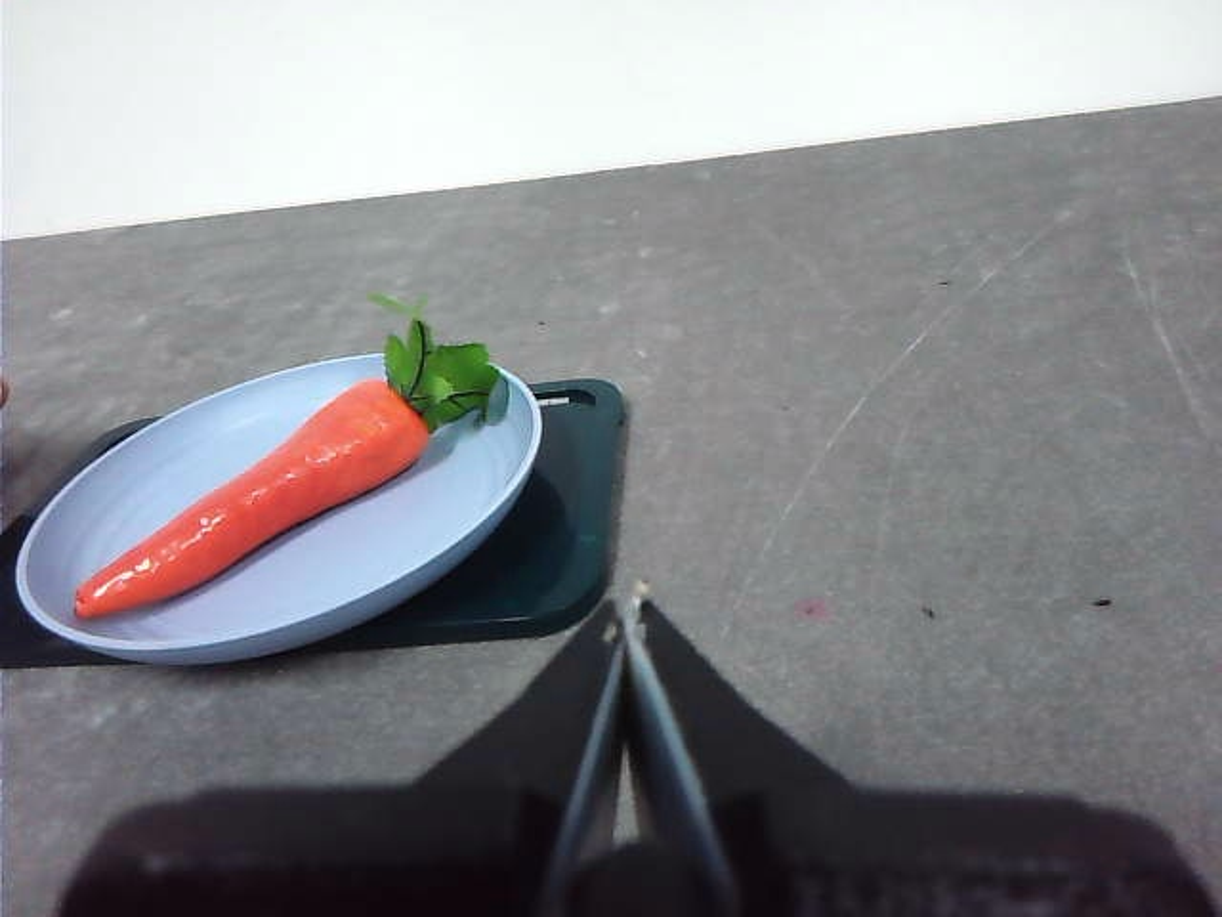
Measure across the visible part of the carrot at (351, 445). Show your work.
True span ≈ 15.7 cm
Opposite edges: (157, 601), (477, 344)
Apparent span = √((477 − 157)² + (601 − 344)²) = 410 px
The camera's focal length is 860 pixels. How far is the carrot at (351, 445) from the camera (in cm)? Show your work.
Depth = focal length × true span ÷ apparent span = 860 × 15.7 ÷ 410 = 32.9 cm
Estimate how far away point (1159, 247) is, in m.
0.464
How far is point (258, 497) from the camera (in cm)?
32.3
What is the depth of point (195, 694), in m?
0.292
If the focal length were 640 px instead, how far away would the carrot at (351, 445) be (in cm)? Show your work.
Depth = focal length × true span ÷ apparent span = 640 × 15.7 ÷ 410 = 24.5 cm
